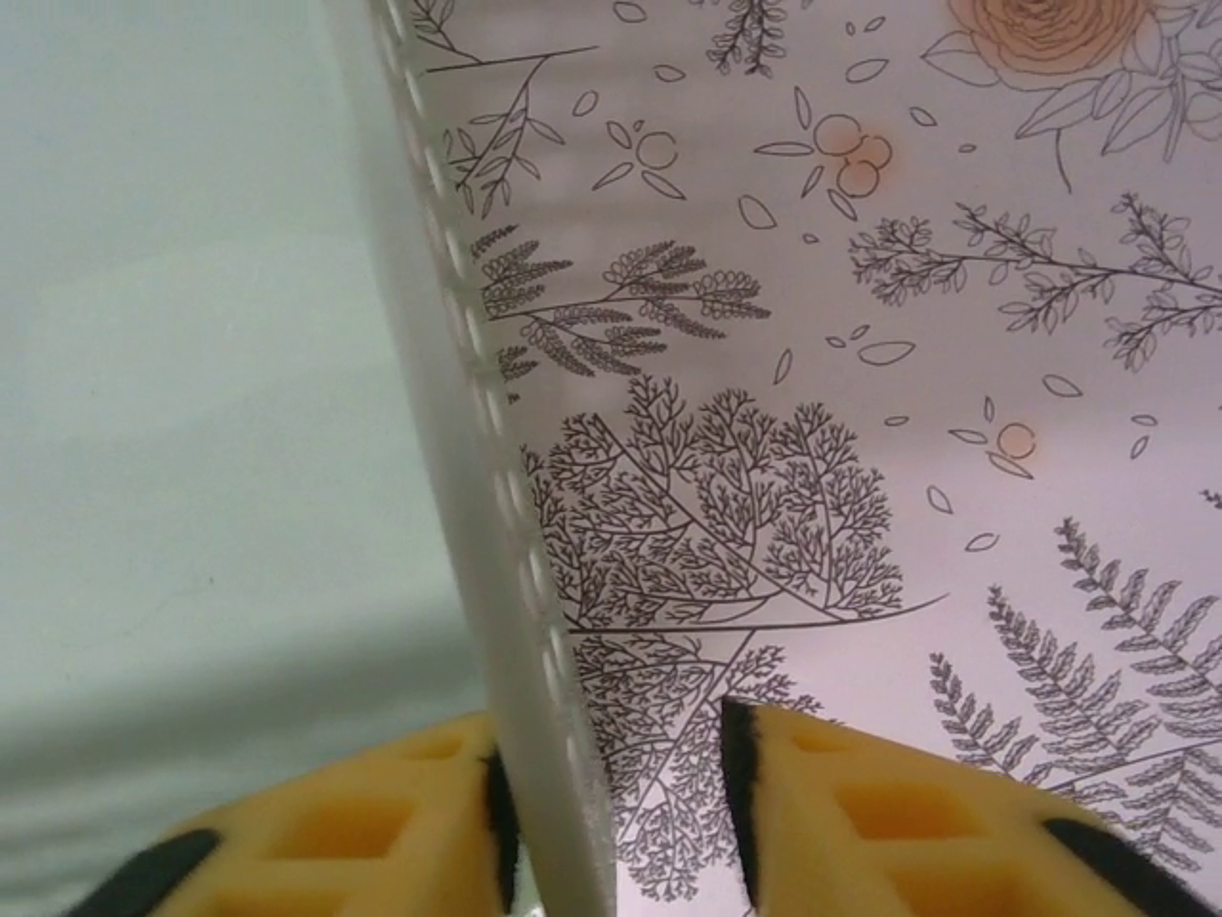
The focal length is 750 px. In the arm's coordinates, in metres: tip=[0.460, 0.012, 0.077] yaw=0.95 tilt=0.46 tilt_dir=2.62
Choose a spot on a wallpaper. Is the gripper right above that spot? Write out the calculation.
Wallpaper: at (850, 281)
Where the gripper would land: (635, 638)
Error right in the picture ≈ 0.044 m
Error up in the picture ≈ 0.071 m
Picture right, in the arm's axes = (cos(yaw), sin(yaw)) = (cos(0.95), sin(0.95)) = (0.582, 0.813)
Picture up, in the arm's axes = (-sin(yaw), cos(yaw)) = (-0.813, 0.582)
Move = error right × picture right + error up × picture up = 0.044 × (0.582, 0.813) + 0.071 × (-0.813, 0.582) = (-0.032, 0.077) m
Target = tip + move = (0.460, 0.012) + (-0.032, 0.077) = (0.428, 0.089) m
Length of the move = √((-0.032)² + 0.077²) = 0.083 m
Lined up (within 0.02 m)? 0.083 ≥ 0.02, so no
